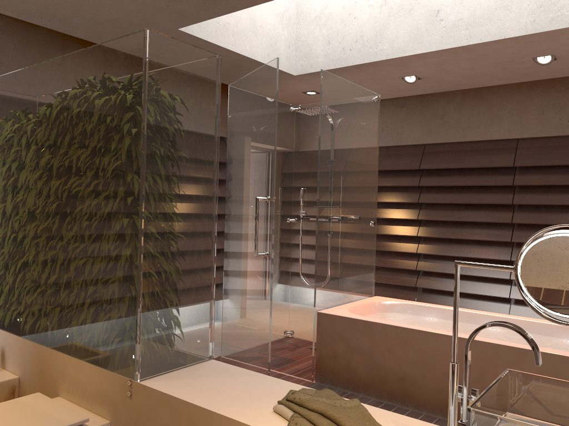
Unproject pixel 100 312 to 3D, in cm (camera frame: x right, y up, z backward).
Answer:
(-68, -36, -181)

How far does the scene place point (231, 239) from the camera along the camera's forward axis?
3.84m

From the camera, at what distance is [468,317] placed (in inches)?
142

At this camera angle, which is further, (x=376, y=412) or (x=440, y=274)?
(x=440, y=274)

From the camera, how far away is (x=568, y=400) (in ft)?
3.92

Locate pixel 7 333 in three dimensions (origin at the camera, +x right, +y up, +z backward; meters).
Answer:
(-1.27, -0.55, -2.26)

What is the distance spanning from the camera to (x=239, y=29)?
161 inches

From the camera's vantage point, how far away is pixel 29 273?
7.02 ft

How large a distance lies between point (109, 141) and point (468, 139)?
438 cm

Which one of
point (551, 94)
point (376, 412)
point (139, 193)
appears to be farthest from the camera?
point (551, 94)

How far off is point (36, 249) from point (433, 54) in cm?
328

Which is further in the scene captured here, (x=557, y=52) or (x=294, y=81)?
(x=294, y=81)

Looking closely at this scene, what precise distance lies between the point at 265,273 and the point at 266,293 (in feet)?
0.43

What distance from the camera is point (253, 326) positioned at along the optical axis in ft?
11.3

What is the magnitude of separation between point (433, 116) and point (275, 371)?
3.40m

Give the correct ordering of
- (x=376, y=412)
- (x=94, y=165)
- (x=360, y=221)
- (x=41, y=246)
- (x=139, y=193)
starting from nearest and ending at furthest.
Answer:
(x=376, y=412) < (x=139, y=193) < (x=94, y=165) < (x=41, y=246) < (x=360, y=221)

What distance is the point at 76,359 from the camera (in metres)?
1.90

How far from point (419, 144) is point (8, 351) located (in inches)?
182

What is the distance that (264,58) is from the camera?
4.36 metres

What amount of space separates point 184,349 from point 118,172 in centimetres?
69

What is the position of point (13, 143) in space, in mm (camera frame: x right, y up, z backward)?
(-1233, 318, -2244)

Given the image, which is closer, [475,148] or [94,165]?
[94,165]

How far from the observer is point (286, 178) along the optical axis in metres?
4.61
